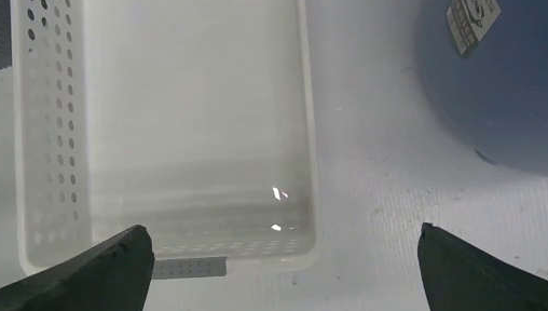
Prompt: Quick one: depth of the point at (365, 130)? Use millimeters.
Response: Estimated at 379 mm.

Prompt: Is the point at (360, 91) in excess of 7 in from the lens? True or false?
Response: true

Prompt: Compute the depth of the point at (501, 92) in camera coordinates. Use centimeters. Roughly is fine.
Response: It's roughly 22 cm from the lens.

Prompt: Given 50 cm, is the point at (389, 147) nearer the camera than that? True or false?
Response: true

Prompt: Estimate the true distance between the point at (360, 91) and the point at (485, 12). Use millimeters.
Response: ~198 mm

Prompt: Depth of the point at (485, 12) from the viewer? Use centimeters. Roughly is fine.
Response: The point at (485, 12) sits about 19 cm away.

